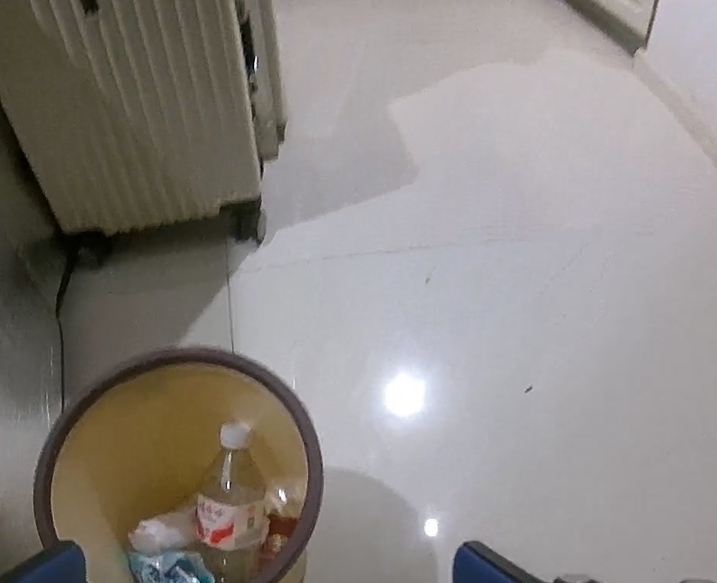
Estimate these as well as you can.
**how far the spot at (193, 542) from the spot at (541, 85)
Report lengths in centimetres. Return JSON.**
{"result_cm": 131}

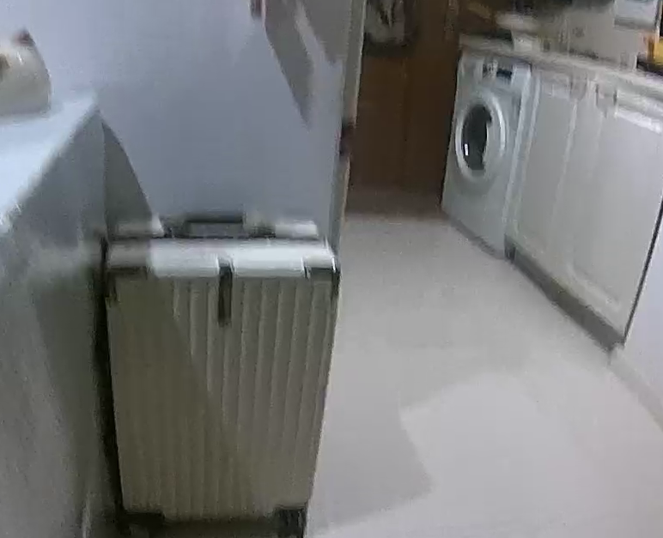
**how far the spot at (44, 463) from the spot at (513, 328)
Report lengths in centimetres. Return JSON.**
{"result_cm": 187}

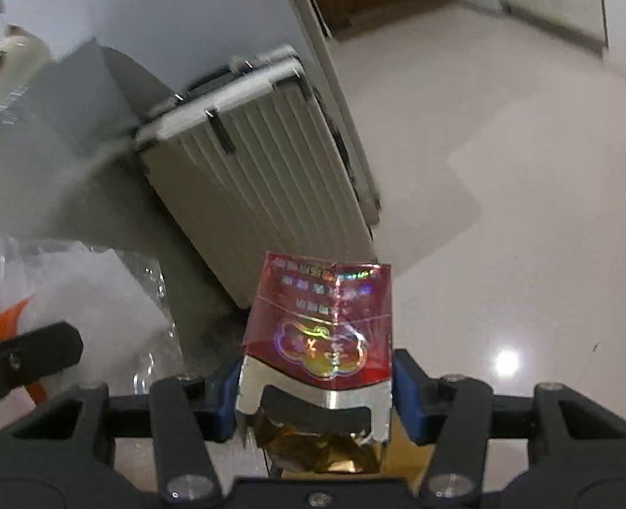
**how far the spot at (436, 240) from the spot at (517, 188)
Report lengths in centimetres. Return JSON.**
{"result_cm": 28}

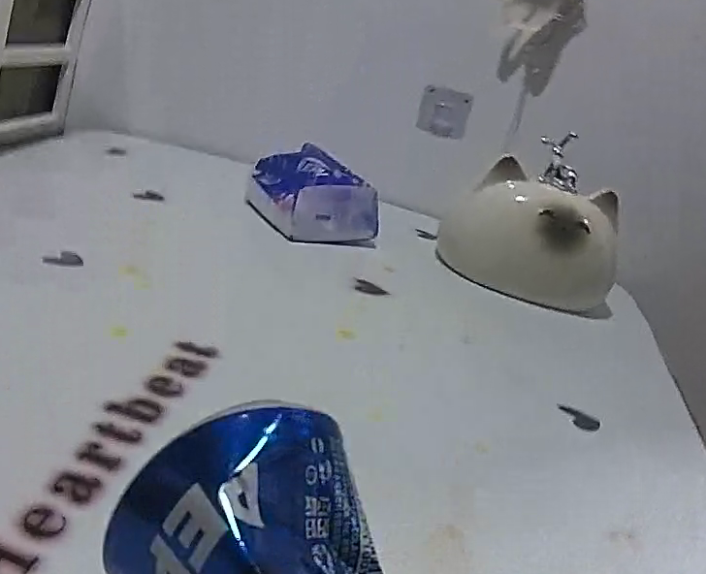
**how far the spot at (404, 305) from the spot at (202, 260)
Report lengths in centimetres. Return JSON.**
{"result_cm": 16}

